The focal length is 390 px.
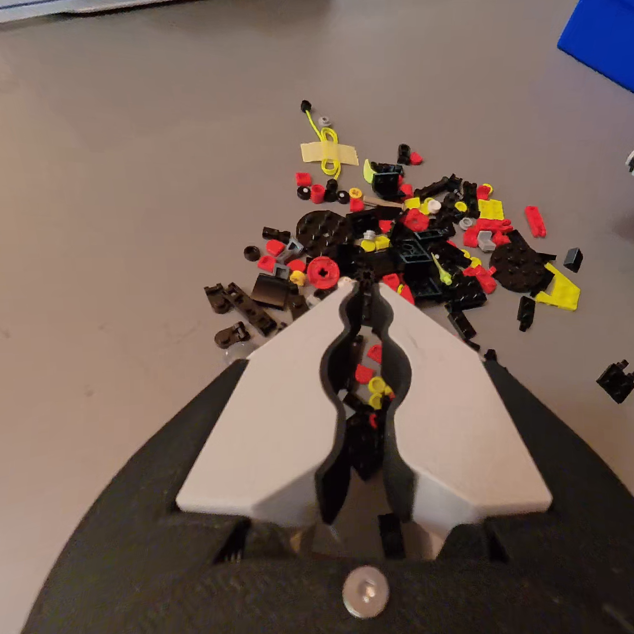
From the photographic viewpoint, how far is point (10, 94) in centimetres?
23.5

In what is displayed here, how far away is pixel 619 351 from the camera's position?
0.653ft

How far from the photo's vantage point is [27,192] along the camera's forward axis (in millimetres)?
208

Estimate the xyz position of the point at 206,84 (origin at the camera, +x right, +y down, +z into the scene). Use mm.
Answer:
(-65, -144, 260)

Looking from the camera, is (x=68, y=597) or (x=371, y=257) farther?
(x=371, y=257)

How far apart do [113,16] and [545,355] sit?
342mm

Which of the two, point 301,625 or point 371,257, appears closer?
point 301,625

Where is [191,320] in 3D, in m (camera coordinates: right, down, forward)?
(-0.054, 0.002, 0.185)

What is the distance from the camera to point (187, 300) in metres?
0.19

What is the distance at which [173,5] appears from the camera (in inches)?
11.57

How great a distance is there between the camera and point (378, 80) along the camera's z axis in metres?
0.29

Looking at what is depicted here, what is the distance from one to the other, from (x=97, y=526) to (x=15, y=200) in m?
0.19

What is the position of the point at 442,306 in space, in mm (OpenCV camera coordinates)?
(69, -5, 201)

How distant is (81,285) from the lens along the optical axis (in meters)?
0.19

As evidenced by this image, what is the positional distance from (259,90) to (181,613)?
11.14 inches

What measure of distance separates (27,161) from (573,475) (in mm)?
261

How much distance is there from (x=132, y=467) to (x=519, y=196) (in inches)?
10.59

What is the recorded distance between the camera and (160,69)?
0.857 ft

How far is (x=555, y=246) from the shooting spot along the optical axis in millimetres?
232

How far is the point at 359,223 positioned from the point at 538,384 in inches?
5.07
